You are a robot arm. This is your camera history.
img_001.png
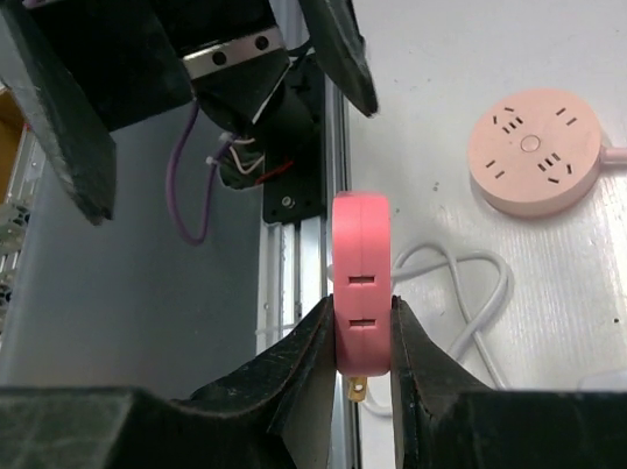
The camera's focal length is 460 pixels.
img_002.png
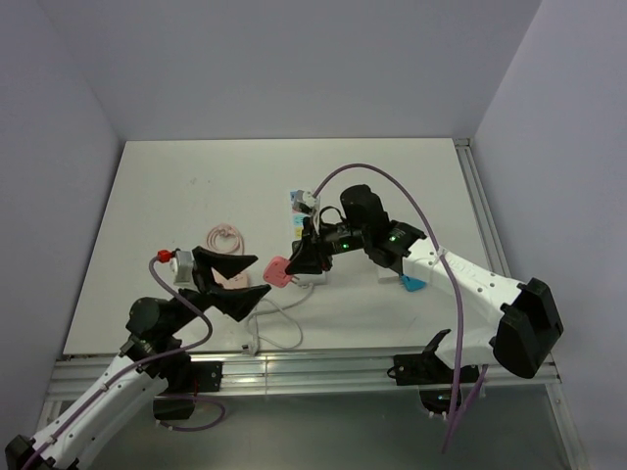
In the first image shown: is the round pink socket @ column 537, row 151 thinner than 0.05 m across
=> No
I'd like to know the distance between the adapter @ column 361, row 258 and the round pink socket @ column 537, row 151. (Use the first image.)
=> ~0.264 m
